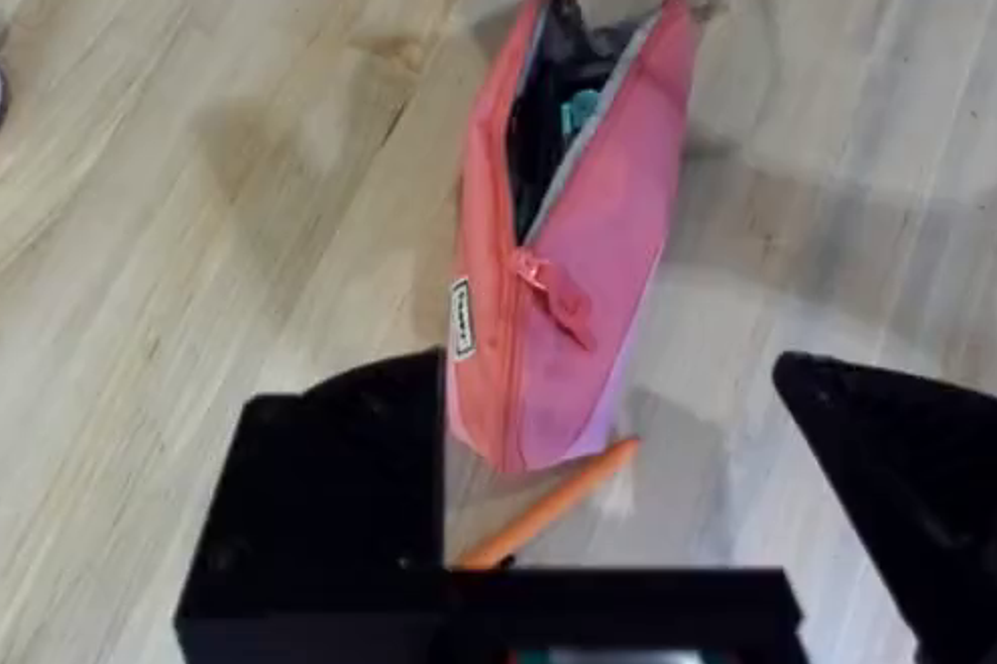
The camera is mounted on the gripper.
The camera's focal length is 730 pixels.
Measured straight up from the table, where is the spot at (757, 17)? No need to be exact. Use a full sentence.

Measured up from the table, the spot at (757, 17) is at 0 millimetres.

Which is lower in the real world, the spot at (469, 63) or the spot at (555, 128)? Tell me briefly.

The one that's lower is the spot at (469, 63).

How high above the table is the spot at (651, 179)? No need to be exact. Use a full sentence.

Measured up from the table, the spot at (651, 179) is at 58 millimetres.

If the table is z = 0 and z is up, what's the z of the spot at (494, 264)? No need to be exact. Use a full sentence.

Measured up from the table, the spot at (494, 264) is at 86 millimetres.

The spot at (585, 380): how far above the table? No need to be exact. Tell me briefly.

The spot at (585, 380) is 47 millimetres above the table.

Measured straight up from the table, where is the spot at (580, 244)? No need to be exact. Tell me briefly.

The spot at (580, 244) is 72 millimetres above the table.

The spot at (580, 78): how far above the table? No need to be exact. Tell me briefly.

The spot at (580, 78) is 35 millimetres above the table.

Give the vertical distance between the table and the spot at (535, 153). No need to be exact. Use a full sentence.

Measured up from the table, the spot at (535, 153) is at 43 millimetres.

